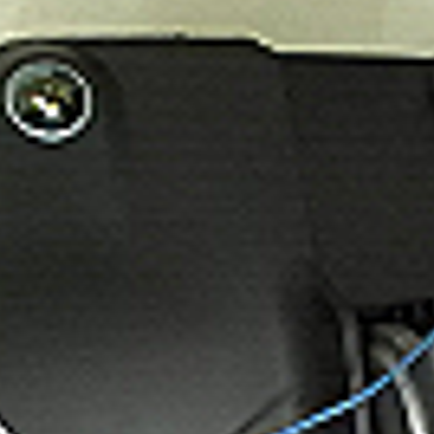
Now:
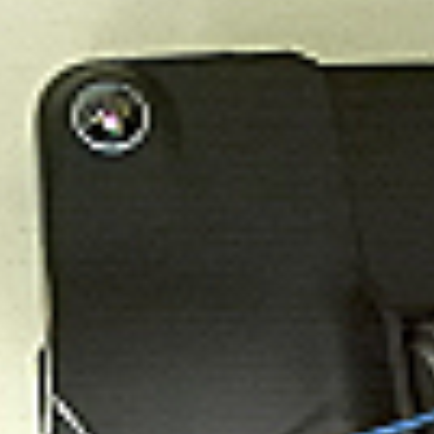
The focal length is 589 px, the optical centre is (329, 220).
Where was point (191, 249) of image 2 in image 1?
[136, 247]
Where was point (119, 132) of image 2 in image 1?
[60, 119]
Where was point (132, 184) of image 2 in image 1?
[71, 177]
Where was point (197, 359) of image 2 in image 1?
[144, 365]
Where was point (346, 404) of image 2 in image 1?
[302, 408]
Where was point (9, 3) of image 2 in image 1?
out of view
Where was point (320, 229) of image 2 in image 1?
[274, 226]
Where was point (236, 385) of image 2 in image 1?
[186, 391]
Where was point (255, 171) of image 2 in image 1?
[206, 164]
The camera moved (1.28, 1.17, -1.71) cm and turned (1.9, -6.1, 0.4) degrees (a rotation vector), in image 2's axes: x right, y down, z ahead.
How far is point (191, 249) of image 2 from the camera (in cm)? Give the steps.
Match in image 1: (136, 247)
Lens distortion: small
Corrected for the turn = (136, 247) rotated by (-1.9, 6.1, -0.4) degrees = (203, 267)
Parallax in y = 267 - 249 = 18 px
Pixels from centre = 267 - 220 = 47 px
Depth = (focal length * move down - pixels from centre * move ahead) / parallax = (589 * 1.17 - 47 * (-1.71)) / 18 = (689.13 - (-80.37)) / 18 = 769.5 / 18 = 42.8 cm
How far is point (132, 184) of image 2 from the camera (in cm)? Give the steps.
Match in image 1: (71, 177)
Lens distortion: small
Corrected for the turn = (71, 177) rotated by (-1.9, 6.1, -0.4) degrees = (143, 199)
Parallax in y = 199 - 184 = 15 px
Pixels from centre = 199 - 220 = -21 px
Depth = (focal length * move down - pixels from centre * move ahead) / parallax = (589 * 1.17 - (-21) * (-1.71)) / 15 = (689.13 - 35.91) / 15 = 653.22 / 15 = 43.5 cm
